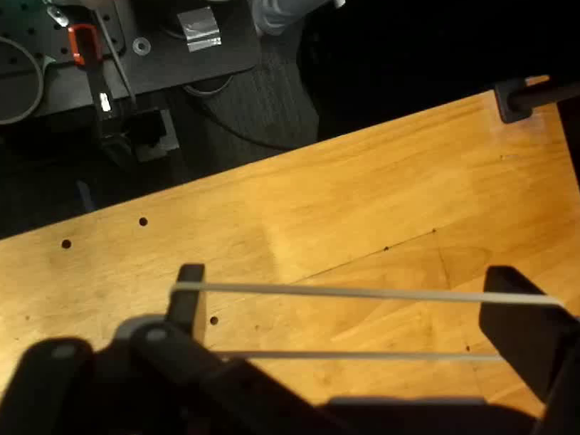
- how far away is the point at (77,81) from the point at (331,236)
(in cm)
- Straight line: 32.6 centimetres.
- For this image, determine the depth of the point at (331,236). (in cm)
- Close to 61.1 centimetres.
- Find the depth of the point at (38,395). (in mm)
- Somewhere near 91 millimetres.
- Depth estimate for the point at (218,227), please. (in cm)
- It's about 56.9 centimetres away.
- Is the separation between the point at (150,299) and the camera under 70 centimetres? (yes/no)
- yes
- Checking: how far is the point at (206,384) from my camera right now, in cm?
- I'd estimate 9.1 centimetres.
